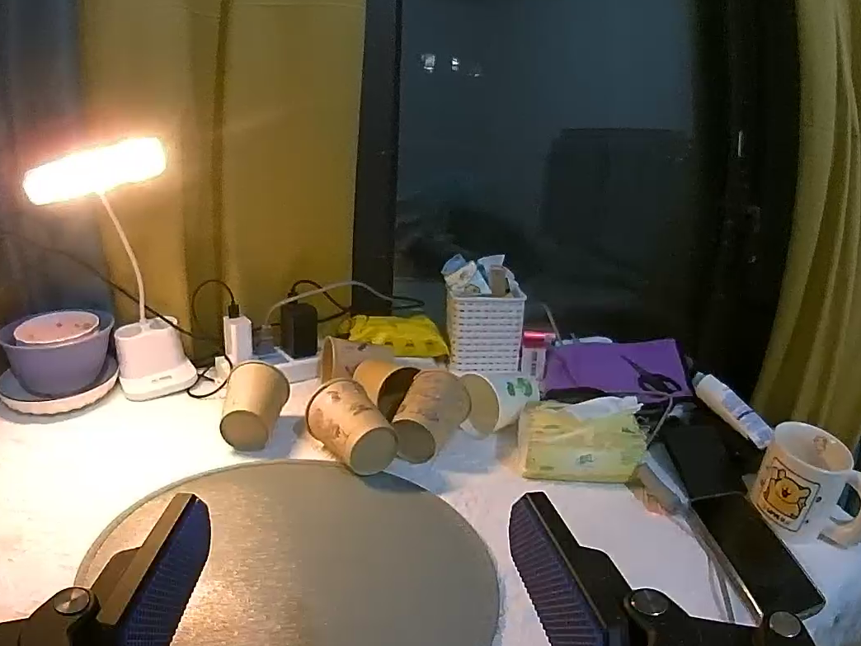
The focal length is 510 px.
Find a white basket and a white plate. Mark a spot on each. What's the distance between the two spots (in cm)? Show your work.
White basket: pixel (482, 327), depth ≈ 66.4 cm
White plate: pixel (20, 398), depth ≈ 53.9 cm
Difference across the image ≈ 60.0 cm
Depth difference = 66.4 - 53.9 = 12.5 cm
Straight-line distance = √(difference across the image² + depth difference²) = √(60.0² + 12.5²) = 61.3 cm
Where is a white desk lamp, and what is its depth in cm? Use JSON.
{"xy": [152, 361], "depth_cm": 64.6}
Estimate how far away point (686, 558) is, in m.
0.340
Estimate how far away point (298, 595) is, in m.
0.332
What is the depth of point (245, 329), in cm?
64.9
